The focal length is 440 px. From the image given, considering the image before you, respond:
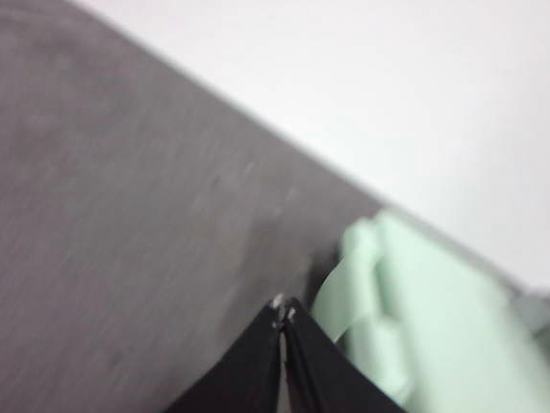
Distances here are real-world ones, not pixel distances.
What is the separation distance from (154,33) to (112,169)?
37.5cm

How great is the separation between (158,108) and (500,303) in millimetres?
438

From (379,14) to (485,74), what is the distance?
187mm

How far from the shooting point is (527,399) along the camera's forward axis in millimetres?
278

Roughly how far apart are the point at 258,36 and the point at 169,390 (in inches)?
21.86

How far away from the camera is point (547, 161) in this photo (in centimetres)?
71.4

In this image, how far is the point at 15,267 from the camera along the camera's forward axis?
10.27 inches

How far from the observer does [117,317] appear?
27.2 centimetres

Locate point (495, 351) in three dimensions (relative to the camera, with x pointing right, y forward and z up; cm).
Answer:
(15.7, 30.8, -10.3)

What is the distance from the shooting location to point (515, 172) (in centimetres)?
72.8

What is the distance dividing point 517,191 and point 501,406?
580mm

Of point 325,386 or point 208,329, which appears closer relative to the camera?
point 325,386

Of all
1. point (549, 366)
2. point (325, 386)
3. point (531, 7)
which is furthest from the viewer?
point (531, 7)

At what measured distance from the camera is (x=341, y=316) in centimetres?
30.1

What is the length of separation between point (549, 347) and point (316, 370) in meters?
0.340

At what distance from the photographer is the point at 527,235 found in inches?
30.50

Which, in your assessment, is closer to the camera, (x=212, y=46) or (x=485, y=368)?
(x=485, y=368)

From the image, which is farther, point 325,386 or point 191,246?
point 191,246

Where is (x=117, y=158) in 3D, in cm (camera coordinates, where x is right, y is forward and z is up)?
(-14.6, 41.0, 4.5)

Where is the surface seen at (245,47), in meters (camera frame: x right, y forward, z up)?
(-0.045, 0.678, 0.245)

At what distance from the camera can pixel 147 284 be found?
0.306 m

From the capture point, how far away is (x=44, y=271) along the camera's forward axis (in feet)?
0.885

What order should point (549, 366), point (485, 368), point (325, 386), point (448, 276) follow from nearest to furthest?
point (325, 386) < point (485, 368) < point (549, 366) < point (448, 276)
